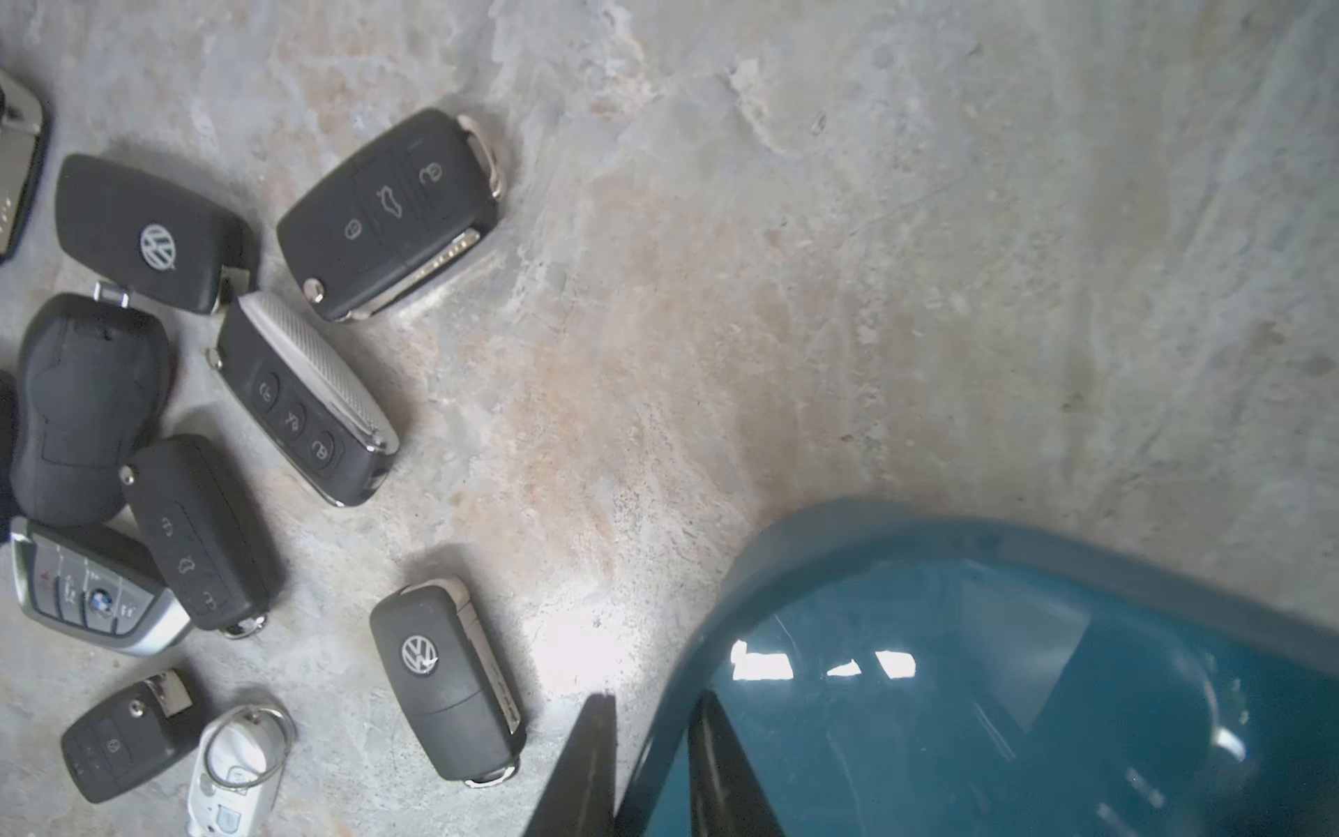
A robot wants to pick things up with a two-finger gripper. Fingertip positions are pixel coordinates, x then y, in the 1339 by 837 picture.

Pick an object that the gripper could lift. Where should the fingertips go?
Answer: [[366, 591], [559, 741]]

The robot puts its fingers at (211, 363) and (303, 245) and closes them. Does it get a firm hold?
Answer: No

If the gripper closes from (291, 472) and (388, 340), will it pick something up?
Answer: Yes

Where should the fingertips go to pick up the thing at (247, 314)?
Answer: [[235, 409], [432, 379]]

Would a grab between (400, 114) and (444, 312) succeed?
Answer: Yes

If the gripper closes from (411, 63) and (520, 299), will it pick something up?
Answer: Yes

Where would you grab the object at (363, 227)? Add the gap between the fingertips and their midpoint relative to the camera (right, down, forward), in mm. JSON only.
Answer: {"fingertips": [[366, 135], [452, 313]], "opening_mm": 56, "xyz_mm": [-74, -63, 145]}

